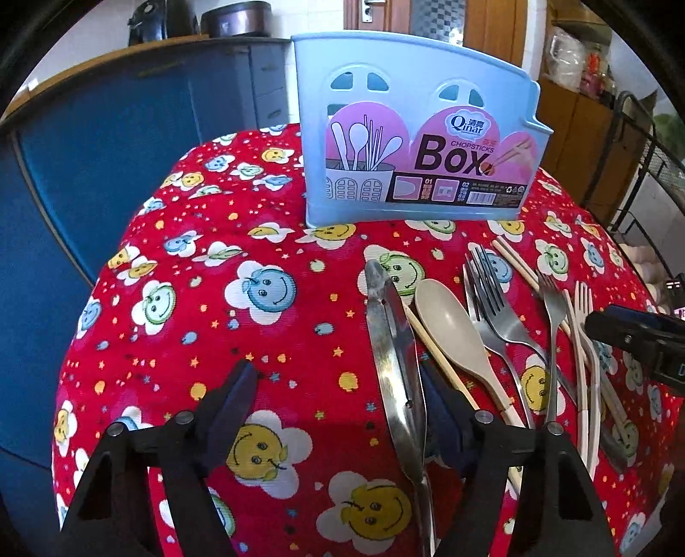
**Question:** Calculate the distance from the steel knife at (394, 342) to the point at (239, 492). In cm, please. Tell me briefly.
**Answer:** Approximately 10.0 cm.

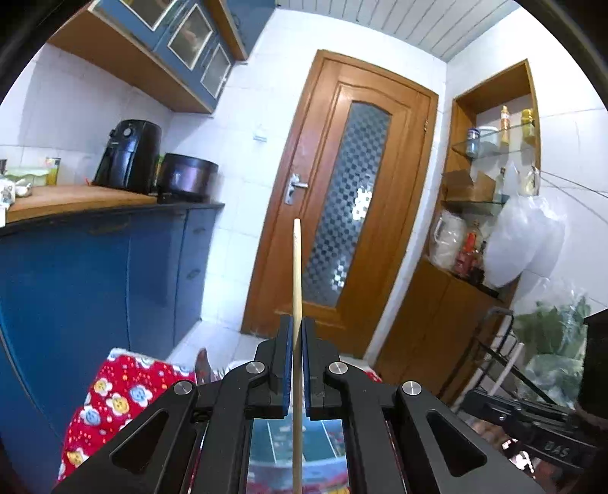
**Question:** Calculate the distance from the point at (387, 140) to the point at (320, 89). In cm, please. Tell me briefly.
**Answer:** Approximately 51.2 cm.

